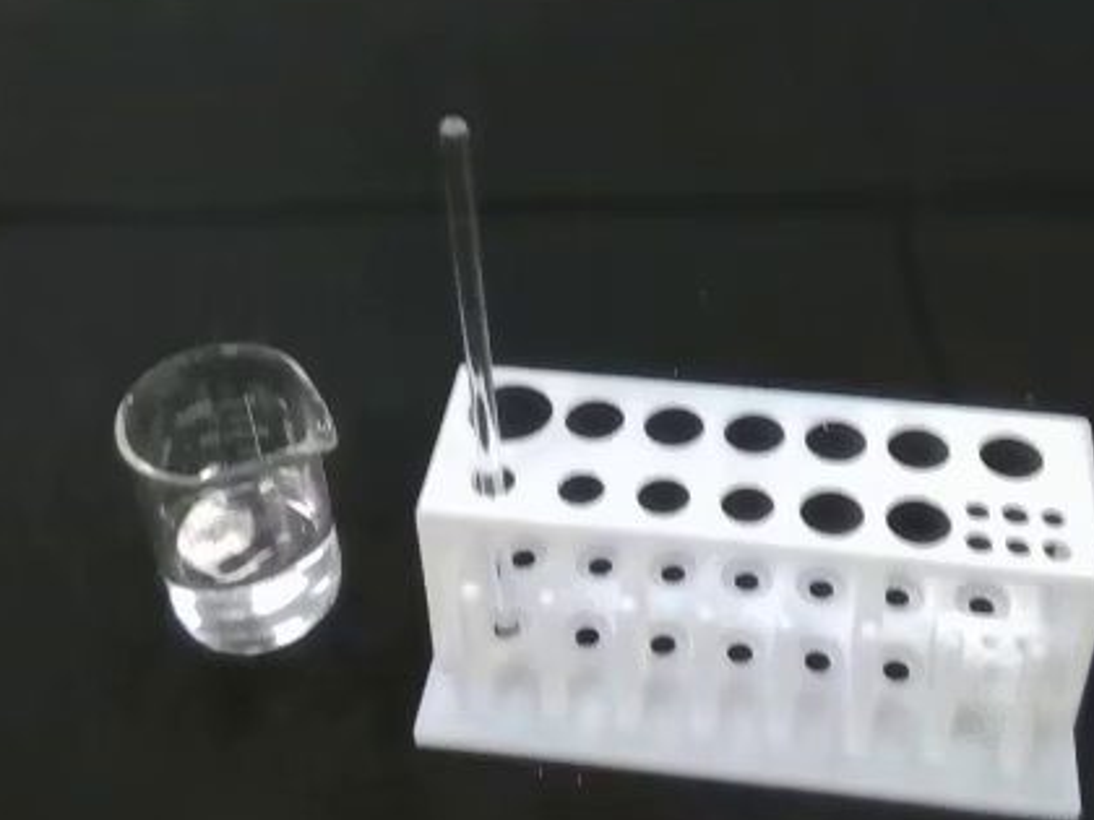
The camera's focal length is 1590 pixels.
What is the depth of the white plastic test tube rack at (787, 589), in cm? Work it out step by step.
Actual size ≈ 13.4 cm
Opposite edges: (737, 778), (780, 390)
Size in pixels = √((780 - 737)² + (778 - 390)²) = 390 px
Depth = focal length × actual size / size in pixels = 1590 × 13.4 / 390 = 54.6 cm
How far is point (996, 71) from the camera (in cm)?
88.2
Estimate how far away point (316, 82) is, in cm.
88.5
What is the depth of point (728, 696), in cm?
56.3
